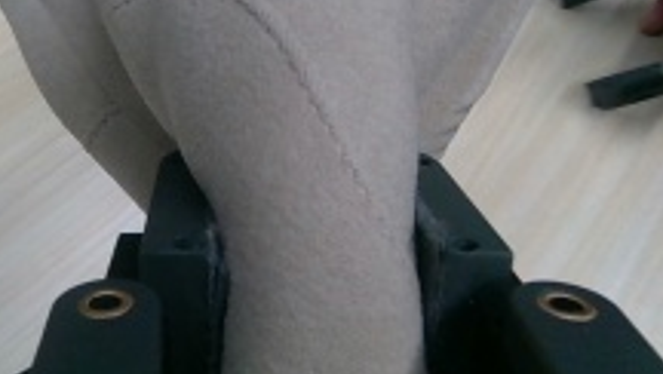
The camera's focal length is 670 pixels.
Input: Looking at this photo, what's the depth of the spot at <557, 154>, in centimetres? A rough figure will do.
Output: 40
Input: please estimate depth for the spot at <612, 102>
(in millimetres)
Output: 411
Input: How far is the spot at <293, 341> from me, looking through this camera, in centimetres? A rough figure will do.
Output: 8
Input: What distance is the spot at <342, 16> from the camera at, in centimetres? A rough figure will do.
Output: 9
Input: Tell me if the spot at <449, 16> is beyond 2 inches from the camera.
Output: Yes.
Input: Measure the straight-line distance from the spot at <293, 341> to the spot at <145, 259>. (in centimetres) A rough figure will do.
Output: 2
